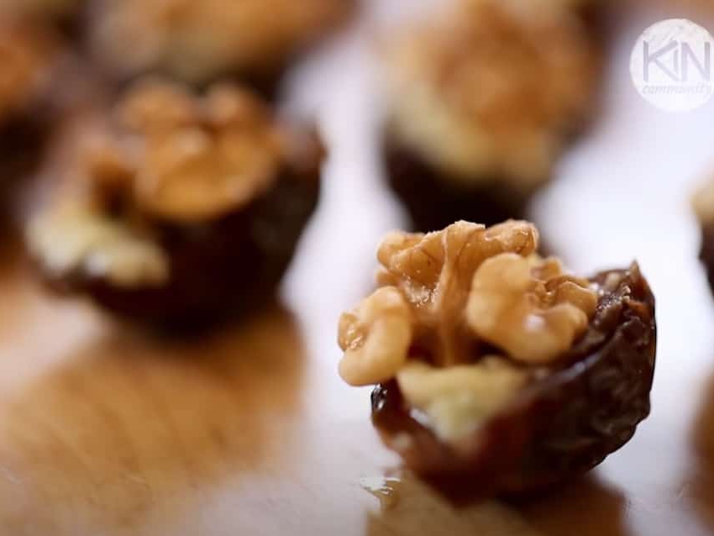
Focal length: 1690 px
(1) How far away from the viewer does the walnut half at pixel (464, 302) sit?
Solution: 18.4 centimeters
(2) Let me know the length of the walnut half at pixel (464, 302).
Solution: 2.7 centimeters
